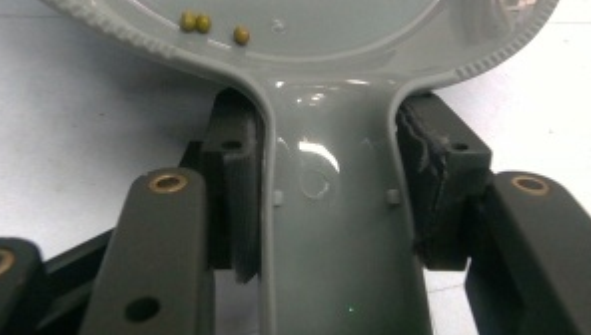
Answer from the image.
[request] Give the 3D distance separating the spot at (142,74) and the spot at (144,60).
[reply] Best guess: 0.5 centimeters.
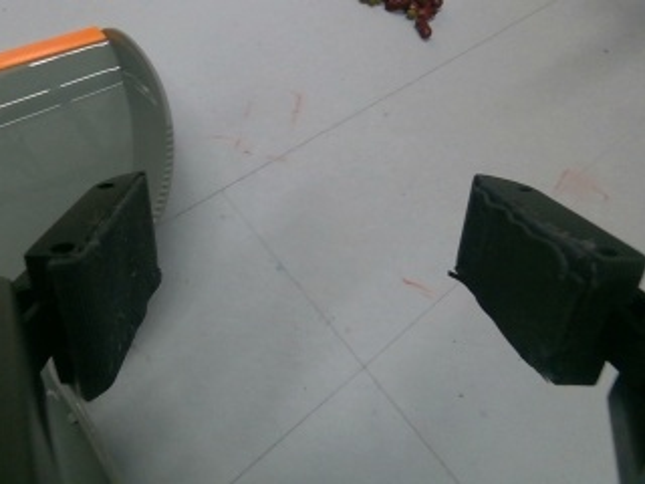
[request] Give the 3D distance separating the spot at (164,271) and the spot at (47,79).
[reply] Best guess: 11.1 centimeters.
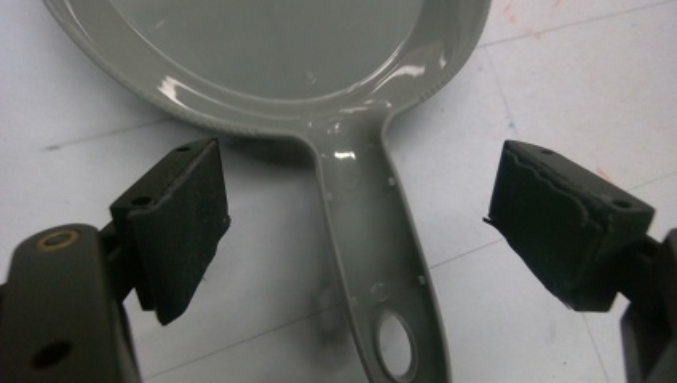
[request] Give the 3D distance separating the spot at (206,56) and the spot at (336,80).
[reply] Best guess: 4.5 centimeters.
